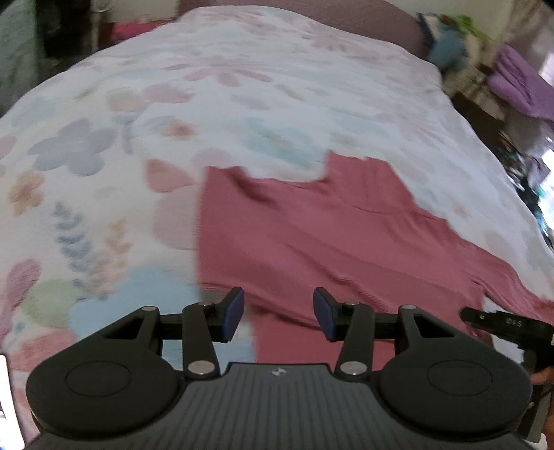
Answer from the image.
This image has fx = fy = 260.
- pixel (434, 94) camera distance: 41.8 inches
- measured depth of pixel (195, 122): 17.0 inches
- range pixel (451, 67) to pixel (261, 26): 55.9 inches
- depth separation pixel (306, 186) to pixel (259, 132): 2.8 inches
